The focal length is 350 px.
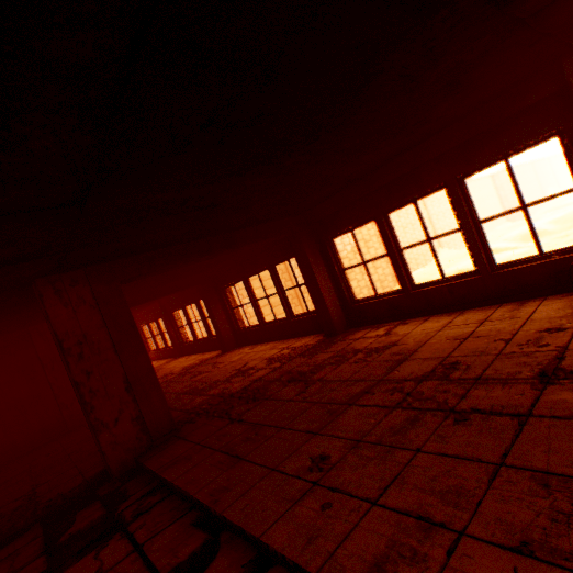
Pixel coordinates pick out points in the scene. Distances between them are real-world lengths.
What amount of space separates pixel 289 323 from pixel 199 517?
646 centimetres

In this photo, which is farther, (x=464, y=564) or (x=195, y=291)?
(x=195, y=291)

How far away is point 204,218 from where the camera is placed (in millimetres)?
4746

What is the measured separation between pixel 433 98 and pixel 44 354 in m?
9.47

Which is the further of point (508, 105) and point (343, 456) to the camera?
point (508, 105)

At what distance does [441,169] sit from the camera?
5380 mm

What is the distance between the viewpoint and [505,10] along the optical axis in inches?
87.1

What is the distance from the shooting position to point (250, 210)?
17.4 feet

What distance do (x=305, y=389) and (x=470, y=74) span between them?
3973 millimetres

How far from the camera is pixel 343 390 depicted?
13.8 feet

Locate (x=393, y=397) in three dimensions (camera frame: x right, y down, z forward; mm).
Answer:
(1062, 1108, 3502)

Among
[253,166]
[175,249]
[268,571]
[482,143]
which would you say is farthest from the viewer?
[175,249]

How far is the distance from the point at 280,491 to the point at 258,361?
5173 mm

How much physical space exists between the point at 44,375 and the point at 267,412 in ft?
22.2

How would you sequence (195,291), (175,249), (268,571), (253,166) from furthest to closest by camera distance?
(195,291) → (175,249) → (253,166) → (268,571)

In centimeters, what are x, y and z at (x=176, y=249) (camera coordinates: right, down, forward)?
(-179, -60, 569)

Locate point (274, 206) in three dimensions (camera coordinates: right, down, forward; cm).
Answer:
(-19, -130, 573)

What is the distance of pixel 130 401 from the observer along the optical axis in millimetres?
4817

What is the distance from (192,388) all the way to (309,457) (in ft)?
17.4

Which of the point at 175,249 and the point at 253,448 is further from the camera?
the point at 175,249

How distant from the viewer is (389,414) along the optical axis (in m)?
3.21

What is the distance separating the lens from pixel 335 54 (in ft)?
7.00

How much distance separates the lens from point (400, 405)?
3.29m
